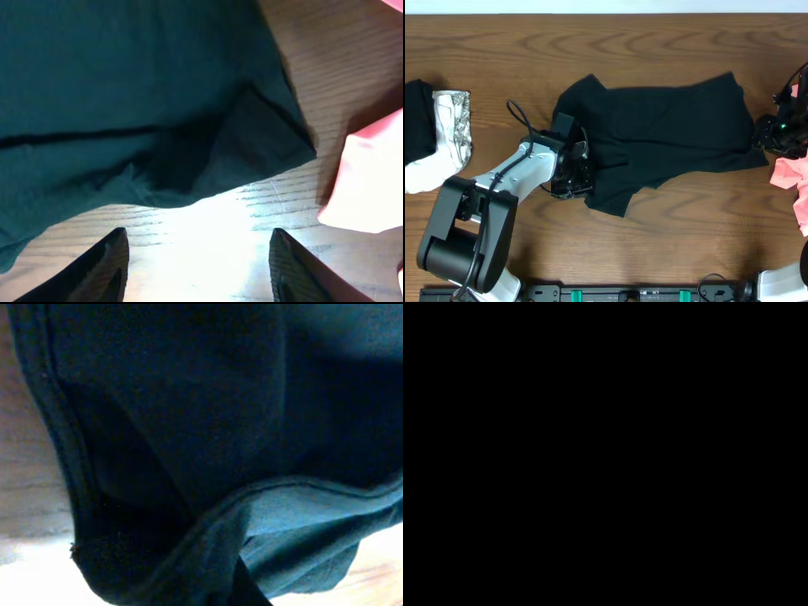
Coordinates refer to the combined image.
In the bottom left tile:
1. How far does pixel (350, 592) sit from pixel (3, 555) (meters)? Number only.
0.226
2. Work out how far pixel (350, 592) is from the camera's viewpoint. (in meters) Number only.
0.204
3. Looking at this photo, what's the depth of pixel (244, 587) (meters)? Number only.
0.061
